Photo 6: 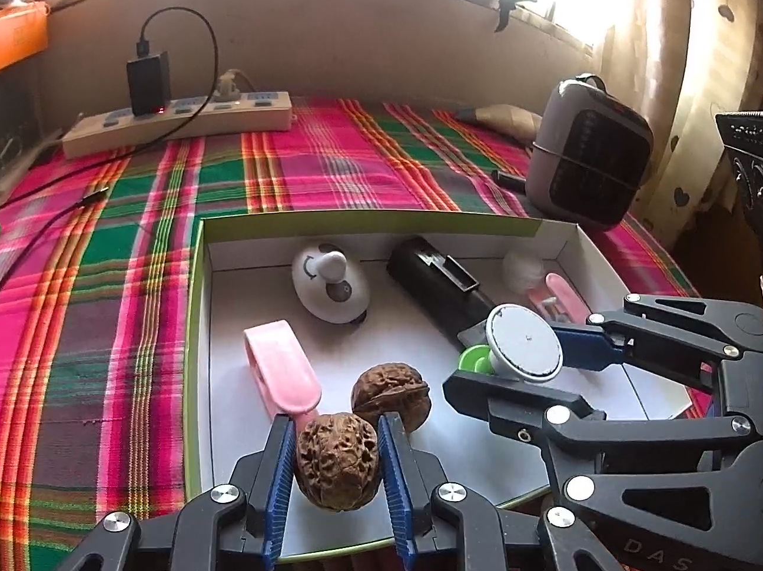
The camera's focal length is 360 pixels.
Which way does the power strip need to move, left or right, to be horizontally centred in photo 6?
right
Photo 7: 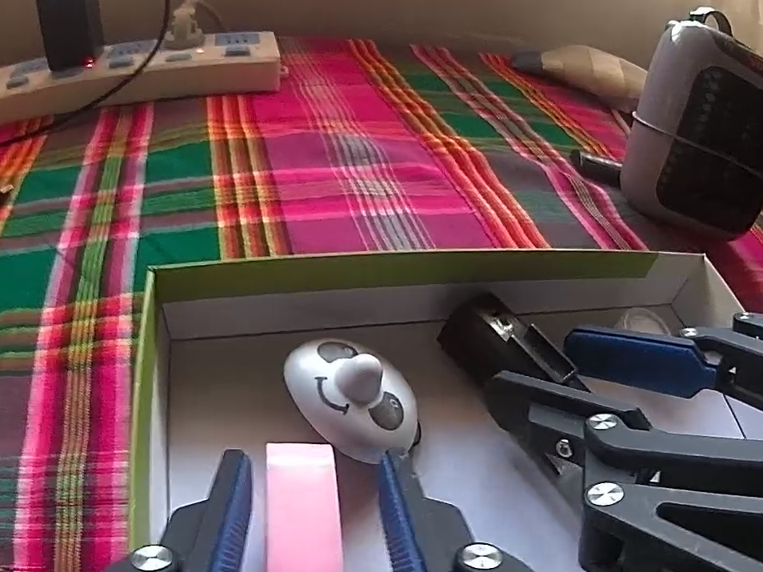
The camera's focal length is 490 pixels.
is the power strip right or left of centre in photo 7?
left
